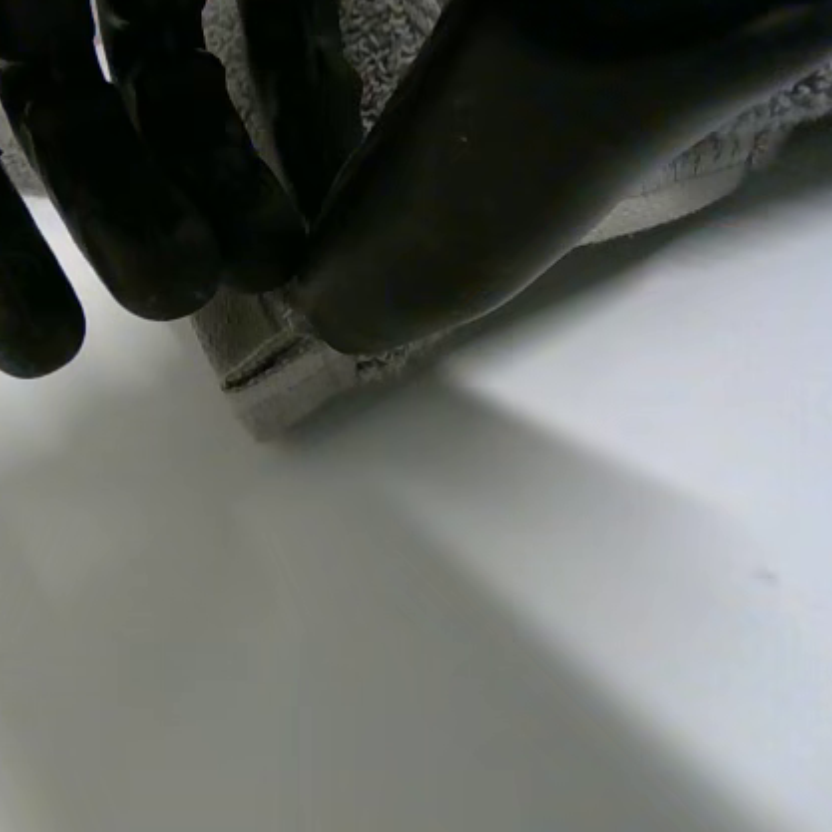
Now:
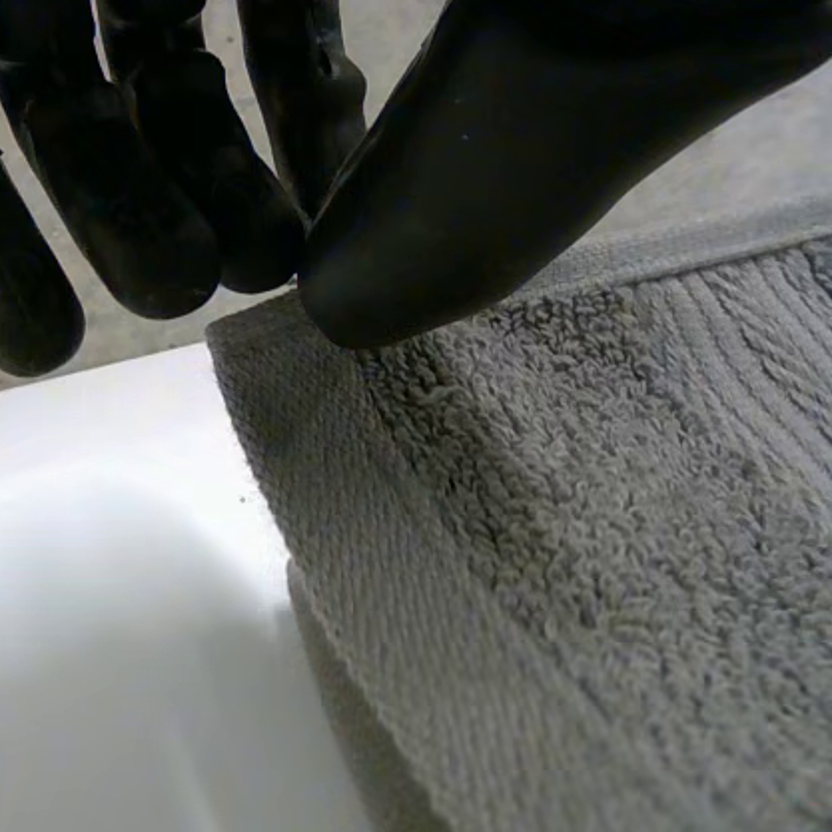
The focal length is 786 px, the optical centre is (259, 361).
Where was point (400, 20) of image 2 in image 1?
out of view
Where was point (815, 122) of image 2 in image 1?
out of view
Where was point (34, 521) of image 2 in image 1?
out of view
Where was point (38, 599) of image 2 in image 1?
out of view
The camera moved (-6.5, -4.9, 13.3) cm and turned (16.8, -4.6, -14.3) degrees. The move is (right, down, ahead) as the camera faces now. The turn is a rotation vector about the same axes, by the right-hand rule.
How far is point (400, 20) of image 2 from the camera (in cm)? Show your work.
Same point in image 1: out of view, so can't triangulate
Depth by eye: about 51.0 cm
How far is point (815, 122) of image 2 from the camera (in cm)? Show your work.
Same point in image 1: out of view, so can't triangulate
Depth by eye: about 63.8 cm
